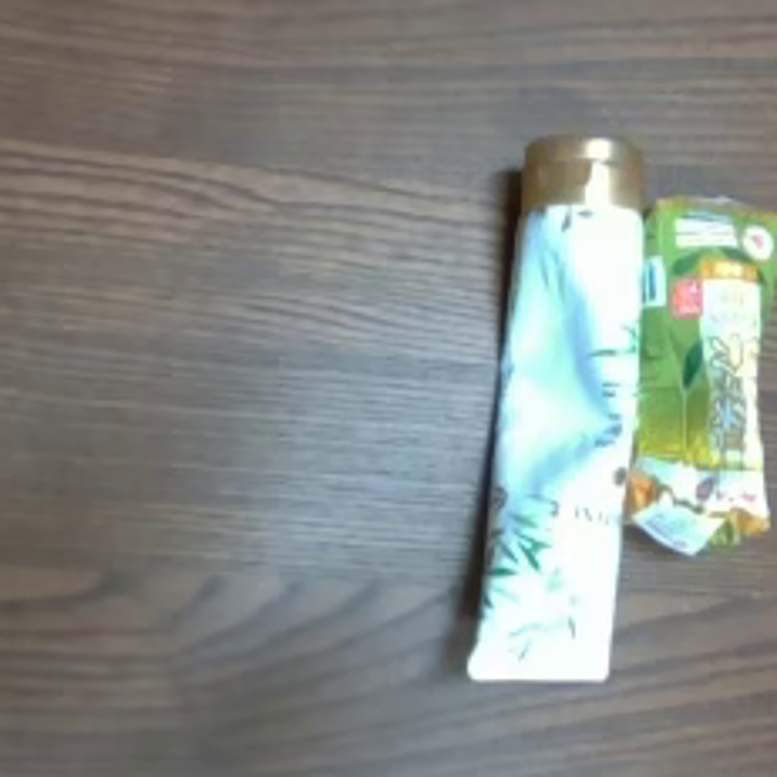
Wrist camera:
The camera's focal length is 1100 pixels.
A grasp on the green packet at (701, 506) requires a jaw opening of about 0.044m.
